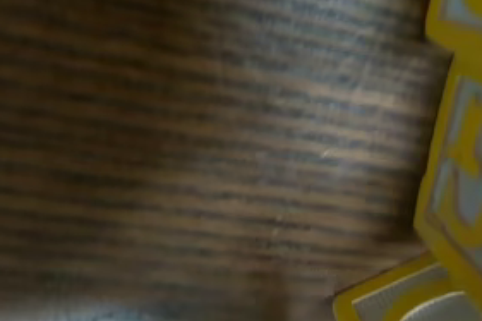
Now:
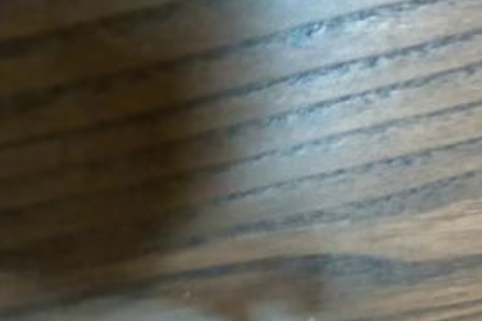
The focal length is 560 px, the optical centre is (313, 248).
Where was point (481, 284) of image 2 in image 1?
out of view
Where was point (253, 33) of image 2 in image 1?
out of view
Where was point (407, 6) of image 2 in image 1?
out of view
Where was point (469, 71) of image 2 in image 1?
out of view
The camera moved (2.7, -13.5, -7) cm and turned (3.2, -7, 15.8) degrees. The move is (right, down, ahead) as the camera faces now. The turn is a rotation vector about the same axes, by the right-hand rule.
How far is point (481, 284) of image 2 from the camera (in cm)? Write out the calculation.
Match in image 1: out of view, so can't triangulate
Depth by eye ≈ 12.1 cm
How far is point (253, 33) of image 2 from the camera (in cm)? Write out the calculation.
Match in image 1: out of view, so can't triangulate
Depth by eye ≈ 9.2 cm
